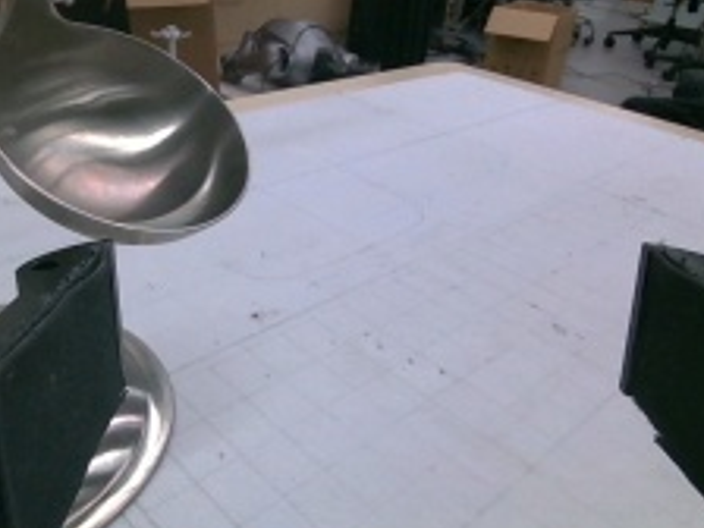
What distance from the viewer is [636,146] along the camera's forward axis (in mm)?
601

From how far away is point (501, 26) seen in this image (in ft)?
9.94

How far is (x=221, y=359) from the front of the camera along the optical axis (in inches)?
11.44

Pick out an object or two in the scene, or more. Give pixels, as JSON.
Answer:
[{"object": "ladle bowl", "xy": [108, 133]}]

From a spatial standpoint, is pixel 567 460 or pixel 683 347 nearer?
pixel 683 347

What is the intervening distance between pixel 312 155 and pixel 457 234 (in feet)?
0.47

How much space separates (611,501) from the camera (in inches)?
9.68

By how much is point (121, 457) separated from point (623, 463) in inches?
7.25

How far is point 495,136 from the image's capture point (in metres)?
0.58

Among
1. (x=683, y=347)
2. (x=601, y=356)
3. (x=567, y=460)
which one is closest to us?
(x=683, y=347)

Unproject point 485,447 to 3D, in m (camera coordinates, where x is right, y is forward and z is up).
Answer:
(0.050, 0.262, -0.069)

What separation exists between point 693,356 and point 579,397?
21.4cm

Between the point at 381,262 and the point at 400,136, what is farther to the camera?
the point at 400,136

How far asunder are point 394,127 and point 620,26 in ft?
14.85

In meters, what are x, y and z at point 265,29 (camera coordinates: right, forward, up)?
(-0.360, 2.783, 0.970)

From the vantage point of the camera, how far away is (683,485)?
0.26 meters

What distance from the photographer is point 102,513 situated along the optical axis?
21.4cm

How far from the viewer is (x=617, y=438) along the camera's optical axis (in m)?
0.28
